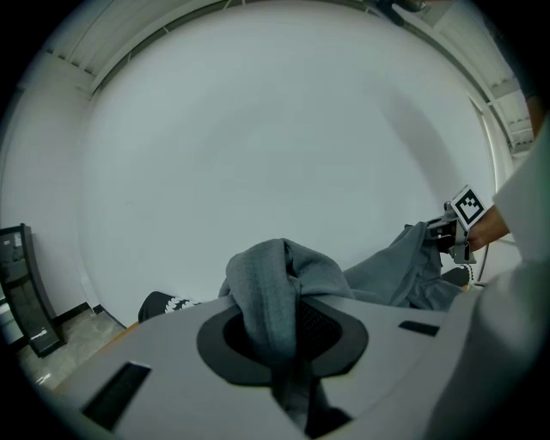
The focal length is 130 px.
Query: Depth reading at the cloth near (276, 292), in centimetres?
Result: 6.6 cm
Query: Does the gap between the lens and the spot at (228, 235) exceed 30 cm? Reply YES or NO.
Result: YES
Query: Which is closest to the camera between the spot at (295, 106) and the spot at (209, 311)?
Result: the spot at (209, 311)
Query: What is the distance between the camera and the spot at (194, 188), in centimetres?
Result: 38.3 cm
Query: Now determine: the spot at (164, 275) or the spot at (216, 150), which is farther from the camera?
Result: the spot at (164, 275)
Query: Now find how far the cloth near (276, 292) is from the spot at (295, 106). (in centimetres)
Result: 49.1 cm
Query: how far apart the spot at (209, 311) and the spot at (228, 235)
(in centimetres)
Result: 35.0 cm
Query: Estimate depth: the spot at (357, 136). (in centimetres)
Result: 34.0 cm
